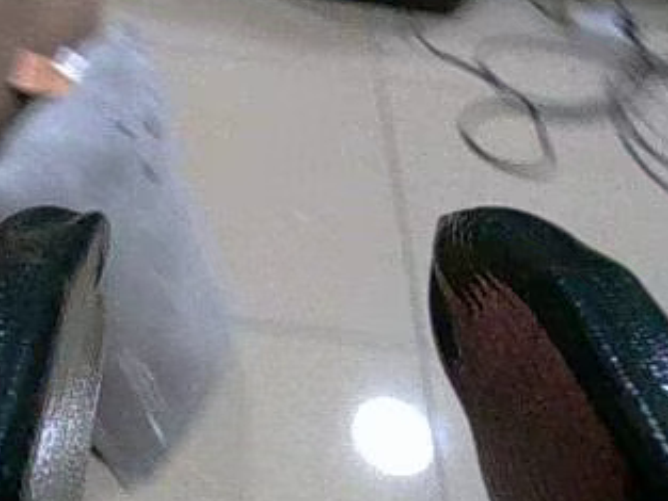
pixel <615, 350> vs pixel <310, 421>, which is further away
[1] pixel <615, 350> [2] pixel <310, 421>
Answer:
2
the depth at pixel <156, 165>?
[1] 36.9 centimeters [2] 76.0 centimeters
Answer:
2
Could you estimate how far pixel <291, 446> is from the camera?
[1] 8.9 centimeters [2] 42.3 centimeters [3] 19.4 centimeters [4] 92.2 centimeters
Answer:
4
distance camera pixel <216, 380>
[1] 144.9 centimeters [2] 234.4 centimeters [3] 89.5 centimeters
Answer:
3
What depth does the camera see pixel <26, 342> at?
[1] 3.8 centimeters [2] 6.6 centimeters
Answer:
2
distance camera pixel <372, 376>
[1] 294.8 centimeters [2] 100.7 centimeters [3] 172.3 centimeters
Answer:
2
